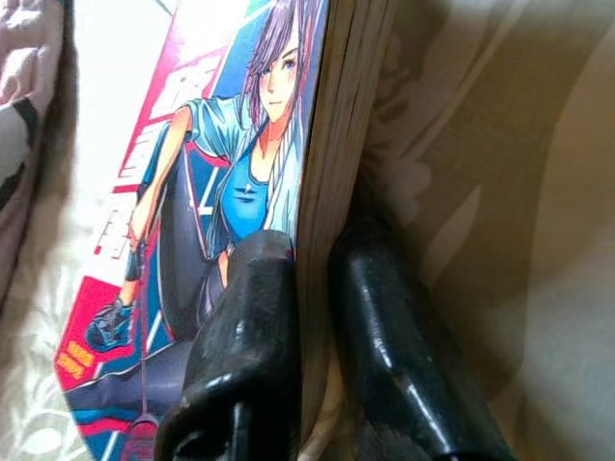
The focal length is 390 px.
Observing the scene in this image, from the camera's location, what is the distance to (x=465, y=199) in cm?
8.4

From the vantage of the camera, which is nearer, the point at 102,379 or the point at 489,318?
the point at 489,318

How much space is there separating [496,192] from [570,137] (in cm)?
1.6

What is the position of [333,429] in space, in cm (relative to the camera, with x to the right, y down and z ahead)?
(0.6, 4.8, 9.3)

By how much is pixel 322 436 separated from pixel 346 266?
0.048 metres

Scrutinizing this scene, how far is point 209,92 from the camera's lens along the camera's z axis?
148 mm

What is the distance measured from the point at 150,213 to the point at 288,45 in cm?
9.2

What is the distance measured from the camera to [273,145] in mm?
111

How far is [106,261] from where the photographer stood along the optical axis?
183 mm

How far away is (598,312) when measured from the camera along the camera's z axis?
0.068 metres

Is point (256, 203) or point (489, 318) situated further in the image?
point (256, 203)

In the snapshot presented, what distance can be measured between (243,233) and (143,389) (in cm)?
7.1

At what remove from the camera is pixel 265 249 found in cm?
7.4

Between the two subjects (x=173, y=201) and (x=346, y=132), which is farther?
(x=173, y=201)

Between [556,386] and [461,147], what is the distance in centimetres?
5.1

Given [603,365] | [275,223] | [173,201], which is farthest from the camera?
[173,201]

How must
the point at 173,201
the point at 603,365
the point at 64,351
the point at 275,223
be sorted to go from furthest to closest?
the point at 64,351
the point at 173,201
the point at 275,223
the point at 603,365

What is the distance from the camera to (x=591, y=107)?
0.072m

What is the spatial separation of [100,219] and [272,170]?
147mm

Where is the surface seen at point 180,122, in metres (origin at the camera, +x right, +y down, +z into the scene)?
(-0.053, -0.045, 0.159)

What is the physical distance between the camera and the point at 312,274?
7.8cm

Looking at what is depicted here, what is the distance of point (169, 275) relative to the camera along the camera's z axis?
140 mm

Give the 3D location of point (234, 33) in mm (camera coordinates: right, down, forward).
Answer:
(-28, -75, 144)
